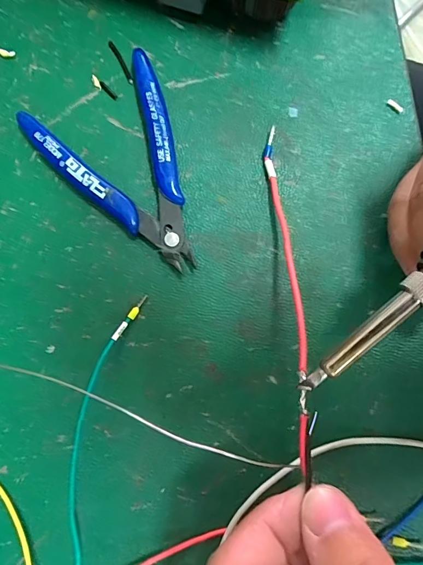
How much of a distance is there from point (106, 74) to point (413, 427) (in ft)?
0.811

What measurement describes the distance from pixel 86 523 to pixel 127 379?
67mm

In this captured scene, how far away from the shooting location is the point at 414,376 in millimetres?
192

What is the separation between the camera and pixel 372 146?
0.212 metres

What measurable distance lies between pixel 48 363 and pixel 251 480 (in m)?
0.113

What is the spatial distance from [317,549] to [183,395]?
88 mm

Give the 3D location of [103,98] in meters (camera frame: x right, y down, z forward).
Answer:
(-0.061, -0.104, 0.221)

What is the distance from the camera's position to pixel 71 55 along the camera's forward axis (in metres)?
0.228

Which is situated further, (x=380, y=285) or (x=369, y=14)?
(x=369, y=14)

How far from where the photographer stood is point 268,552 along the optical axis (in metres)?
0.125

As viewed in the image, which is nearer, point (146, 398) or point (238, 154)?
point (146, 398)

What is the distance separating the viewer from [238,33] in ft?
0.745

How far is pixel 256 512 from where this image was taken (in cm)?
13.3

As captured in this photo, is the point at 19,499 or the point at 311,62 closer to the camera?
the point at 19,499

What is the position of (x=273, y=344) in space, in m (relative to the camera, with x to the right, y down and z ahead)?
(0.031, 0.031, 0.195)

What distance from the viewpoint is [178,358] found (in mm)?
195

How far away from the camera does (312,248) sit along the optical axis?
204 mm

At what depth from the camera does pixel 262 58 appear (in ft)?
0.732

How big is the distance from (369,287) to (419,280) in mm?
63

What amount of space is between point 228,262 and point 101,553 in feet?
0.489

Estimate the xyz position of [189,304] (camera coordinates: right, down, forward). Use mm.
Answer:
(-11, 11, 199)
